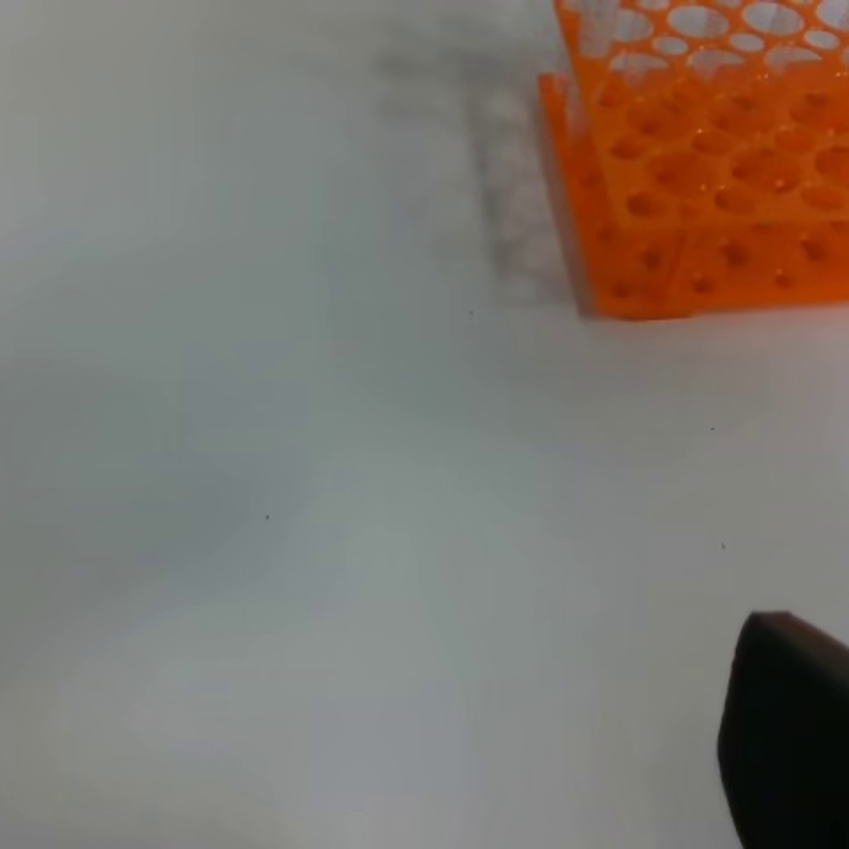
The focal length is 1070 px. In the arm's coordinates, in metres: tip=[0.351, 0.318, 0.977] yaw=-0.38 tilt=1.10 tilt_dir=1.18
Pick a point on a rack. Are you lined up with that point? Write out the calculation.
Rack: at (715, 177)
Spot straight below the gripper: below the picture
Gap right in the picture ~ 0.170 m
Gap up in the picture ~ 0.314 m
Picture right, in the arm's axes = (cos(yaw), sin(yaw)) = (cos(-0.38), sin(-0.38)) = (0.929, -0.371)
Picture up, in the arm's axes = (-sin(yaw), cos(yaw)) = (0.371, 0.929)
Move = gap right * picture right + gap up * picture up = 0.170 * (0.929, -0.371) + 0.314 * (0.371, 0.929) = (0.274, 0.229) m
New position = tip + move = (0.351, 0.318) + (0.274, 0.229) = (0.625, 0.547) m
Distance to move = sqrt(0.274**2 + 0.229**2) = 0.357 m
Lined up (within 0.02 m)? 0.357 >= 0.02, so no
